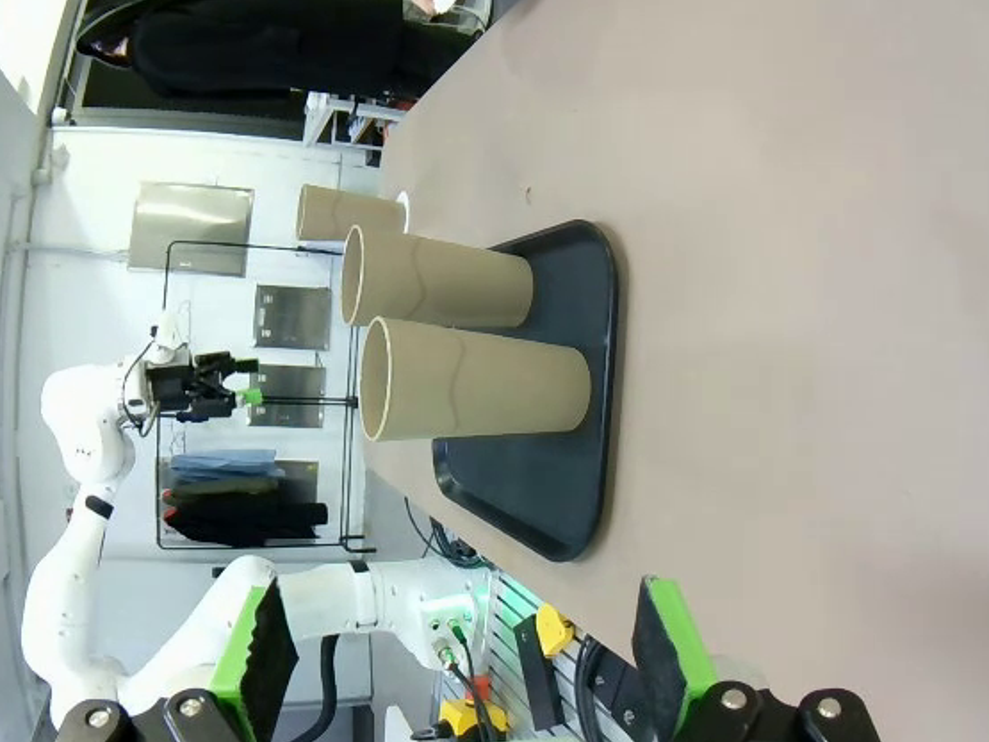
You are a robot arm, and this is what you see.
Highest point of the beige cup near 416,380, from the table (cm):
16.0
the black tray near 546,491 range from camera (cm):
53.0
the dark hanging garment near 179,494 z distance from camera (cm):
383.0
